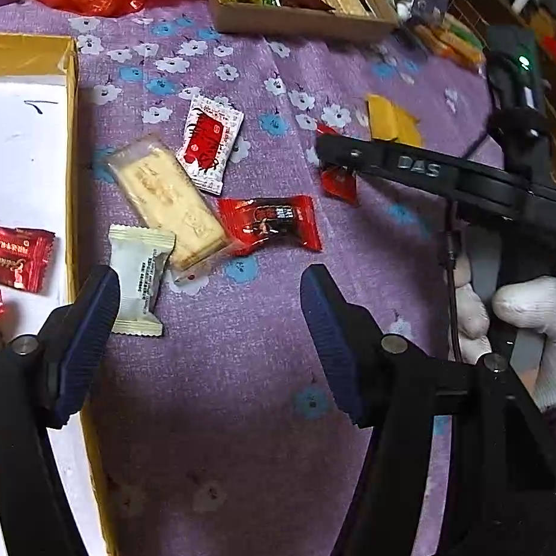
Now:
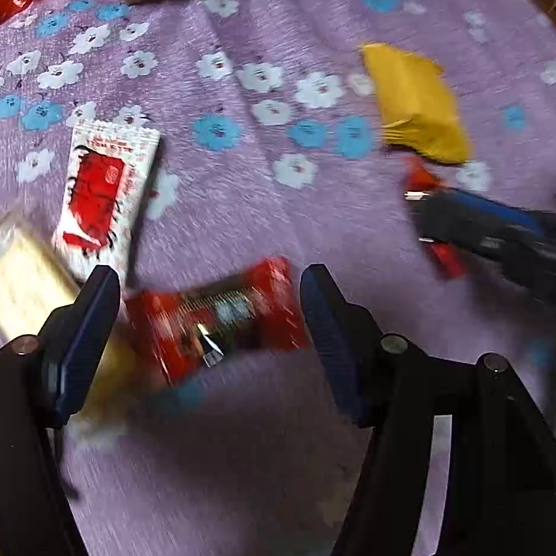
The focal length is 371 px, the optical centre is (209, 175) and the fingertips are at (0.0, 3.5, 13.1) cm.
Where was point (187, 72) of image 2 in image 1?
[258, 86]
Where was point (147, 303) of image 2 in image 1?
[232, 204]
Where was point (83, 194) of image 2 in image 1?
[199, 134]
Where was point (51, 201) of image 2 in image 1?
[169, 138]
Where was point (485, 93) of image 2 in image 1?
[445, 144]
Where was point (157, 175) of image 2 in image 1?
[238, 139]
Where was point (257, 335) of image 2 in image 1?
[296, 228]
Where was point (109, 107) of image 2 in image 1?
[208, 93]
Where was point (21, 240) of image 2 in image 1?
[157, 152]
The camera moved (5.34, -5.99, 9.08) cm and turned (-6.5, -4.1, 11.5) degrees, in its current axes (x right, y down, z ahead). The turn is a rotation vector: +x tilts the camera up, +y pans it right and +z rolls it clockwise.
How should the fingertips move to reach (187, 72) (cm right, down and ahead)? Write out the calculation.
Match in image 1: (258, 86)
Lens distortion: small
With the camera's turn undone = (258, 86) rotated by (6.5, 4.1, -11.5) degrees = (263, 28)
Shift in x = 263 - 187 = 76 px
Pixels from centre = 263 - 209 = 54 px
Depth = (focal length × move right - pixels from centre × move ahead) / shift = (371 × 5.34 - 54 × 9.08) / 76 = (1981.14 - 490.32) / 76 = 1490.82 / 76 = 19.6 cm
Right of the camera ≈ -1.2 cm
Down from the camera ≈ -5.6 cm
From the fingertips = (right, down, depth) - fingertips = (-1.2, -5.6, 19.6) - (0.0, 3.5, 13.1) = (-1.2, -9.1, 6.5) cm
If I closed now, would that point be between the fingertips? no
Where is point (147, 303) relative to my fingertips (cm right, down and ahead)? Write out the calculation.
Match in image 1: (232, 204)
Lens distortion: small
With the camera's turn undone = (232, 204) rotated by (6.5, 4.1, -11.5) degrees = (260, 154)
Shift in y = 154 - 303 = -149 px
Pixels from centre = 154 - 175 = -21 px
Depth = (focal length × move down - pixels from centre × move ahead) / shift = (371 × (-5.99) - (-21) × 9.08) / (-149) = (-2222.29 - (-190.68)) / (-149) = -2031.61 / (-149) = 13.6 cm
Right of the camera ≈ -2.4 cm
Down from the camera ≈ 4.9 cm
From the fingertips = (right, down, depth) - fingertips = (-2.4, 4.9, 13.6) - (0.0, 3.5, 13.1) = (-2.4, 1.4, 0.5) cm
If I closed now, would that point be between the fingertips? maybe
